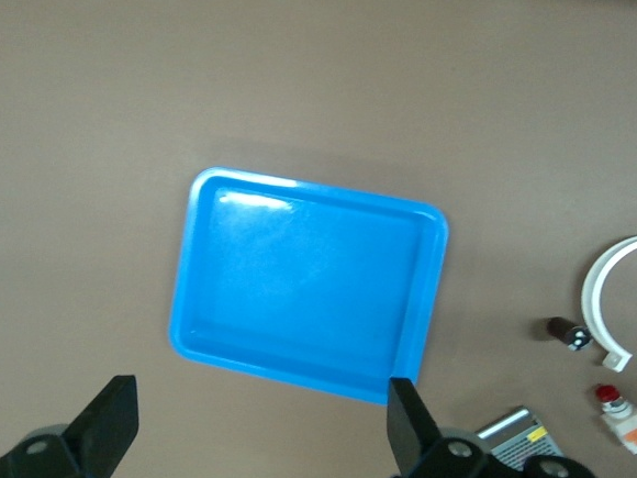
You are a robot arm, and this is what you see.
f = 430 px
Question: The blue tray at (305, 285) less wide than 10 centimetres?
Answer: No

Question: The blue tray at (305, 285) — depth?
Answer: 22.8 inches

